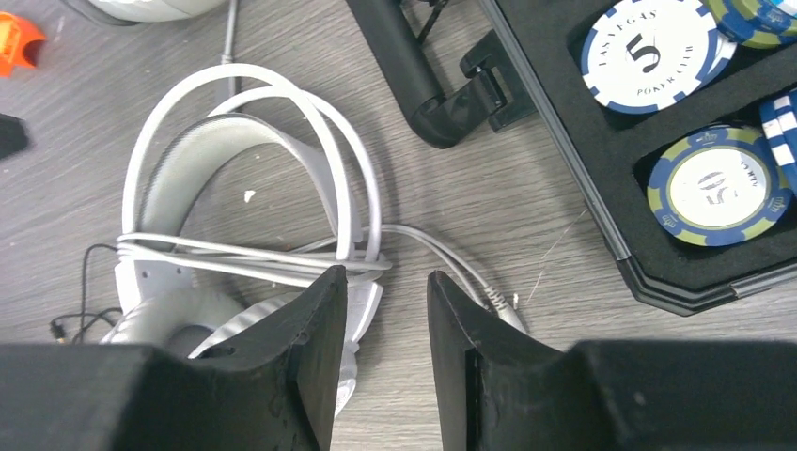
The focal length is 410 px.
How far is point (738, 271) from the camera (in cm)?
13.4
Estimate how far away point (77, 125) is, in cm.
34.4
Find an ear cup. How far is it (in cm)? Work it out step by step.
Pixel: (186, 307)
Endpoints: (162, 295), (174, 334)
Size in the image = √((174 − 162)² + (334 − 295)²) = 41 px
Physical size ≈ 2.4 cm
Distance = focal length × physical size / size in the image = 410 × 2.4 / 41 = 24.0 cm
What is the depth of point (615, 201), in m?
0.145
